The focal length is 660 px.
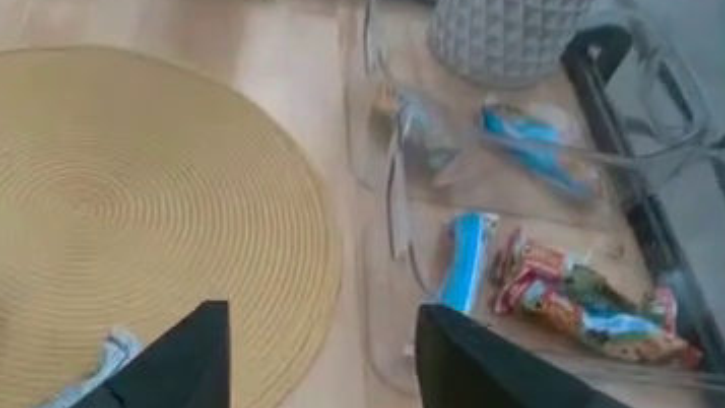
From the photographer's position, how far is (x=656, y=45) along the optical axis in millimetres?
652

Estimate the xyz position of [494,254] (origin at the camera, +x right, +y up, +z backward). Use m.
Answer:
(0.098, -0.039, -0.523)

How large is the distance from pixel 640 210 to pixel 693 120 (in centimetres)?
8.6

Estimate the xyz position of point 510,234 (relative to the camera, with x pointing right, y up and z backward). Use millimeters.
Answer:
(109, -24, -518)

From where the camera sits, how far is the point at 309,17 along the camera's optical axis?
0.67 m

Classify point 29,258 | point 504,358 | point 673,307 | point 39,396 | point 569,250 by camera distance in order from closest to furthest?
point 504,358
point 39,396
point 29,258
point 673,307
point 569,250

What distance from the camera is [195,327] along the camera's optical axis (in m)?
0.09

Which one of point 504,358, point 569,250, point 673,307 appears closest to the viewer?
point 504,358

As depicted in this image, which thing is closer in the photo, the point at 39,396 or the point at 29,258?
the point at 39,396

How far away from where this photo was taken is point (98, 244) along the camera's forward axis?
16.52 inches

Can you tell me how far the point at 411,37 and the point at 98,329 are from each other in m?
0.44

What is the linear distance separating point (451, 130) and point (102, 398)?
507mm

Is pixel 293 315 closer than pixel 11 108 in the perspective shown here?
Yes

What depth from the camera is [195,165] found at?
1.607ft

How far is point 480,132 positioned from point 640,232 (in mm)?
156

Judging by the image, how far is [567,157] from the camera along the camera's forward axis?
586 millimetres

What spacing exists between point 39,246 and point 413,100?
318 mm

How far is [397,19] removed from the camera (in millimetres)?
704

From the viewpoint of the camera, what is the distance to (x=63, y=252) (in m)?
0.41

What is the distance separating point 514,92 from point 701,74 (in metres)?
2.37

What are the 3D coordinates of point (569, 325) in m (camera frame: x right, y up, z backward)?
(0.139, -0.084, -0.473)

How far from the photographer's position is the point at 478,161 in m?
0.57

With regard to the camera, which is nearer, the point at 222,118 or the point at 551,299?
the point at 551,299
